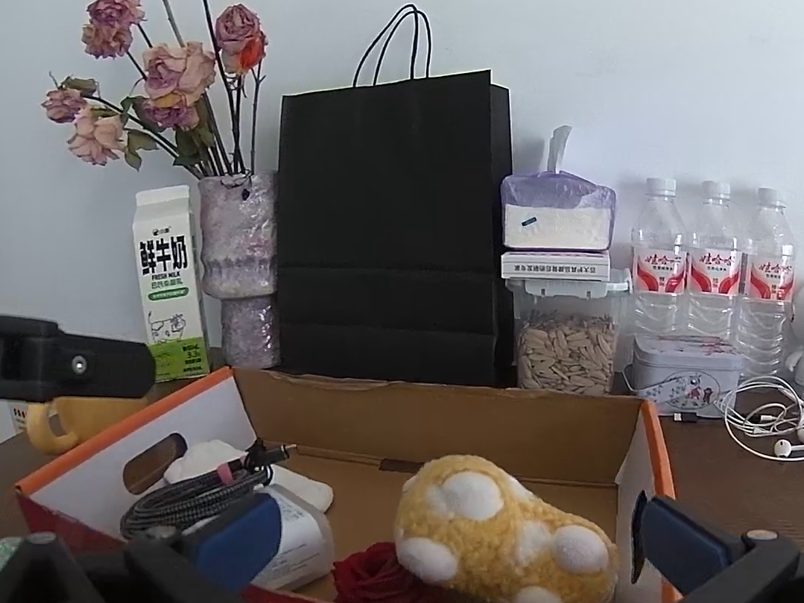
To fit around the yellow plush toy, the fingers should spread 5 cm.
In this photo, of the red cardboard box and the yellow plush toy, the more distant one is the red cardboard box.
